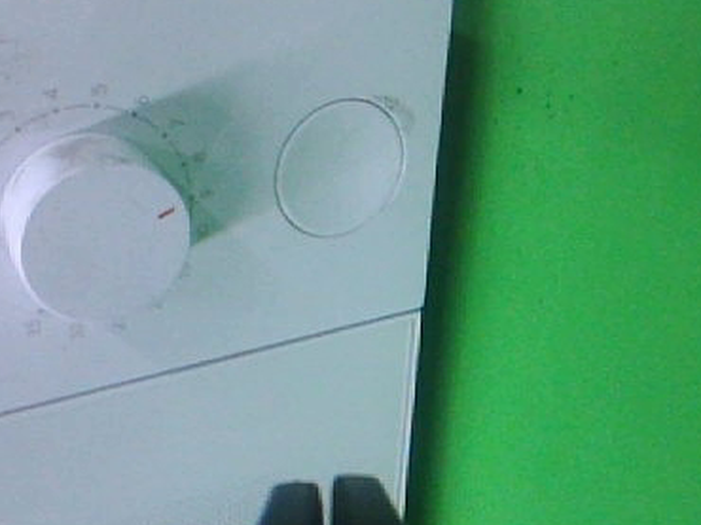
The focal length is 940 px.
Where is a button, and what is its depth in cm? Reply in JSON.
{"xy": [341, 167], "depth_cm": 22.6}
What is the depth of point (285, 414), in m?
0.259
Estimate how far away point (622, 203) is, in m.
0.203
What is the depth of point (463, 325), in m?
0.264
